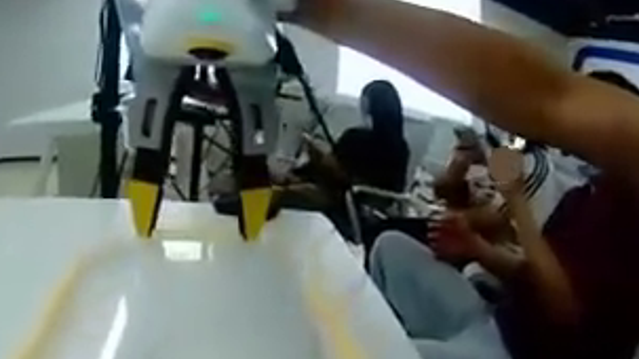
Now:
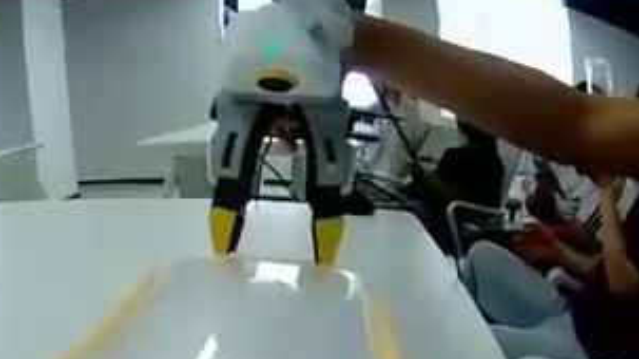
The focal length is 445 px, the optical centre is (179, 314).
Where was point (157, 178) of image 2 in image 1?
[34, 156]
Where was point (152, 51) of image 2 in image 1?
[40, 24]
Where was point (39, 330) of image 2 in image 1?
out of view
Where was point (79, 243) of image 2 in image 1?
out of view
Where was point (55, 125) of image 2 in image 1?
out of view
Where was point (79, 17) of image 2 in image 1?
out of view
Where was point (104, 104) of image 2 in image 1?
out of view
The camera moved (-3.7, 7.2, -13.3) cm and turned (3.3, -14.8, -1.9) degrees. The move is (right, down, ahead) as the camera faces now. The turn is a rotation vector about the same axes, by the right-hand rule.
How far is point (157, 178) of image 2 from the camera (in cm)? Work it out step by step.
Match in image 1: (34, 156)
Lens distortion: too large to triangulate
Depth by eye ≈ 501.3 cm
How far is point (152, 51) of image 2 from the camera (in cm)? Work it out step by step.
Match in image 1: (40, 24)
Lens distortion: too large to triangulate
Depth by eye ≈ 439.5 cm
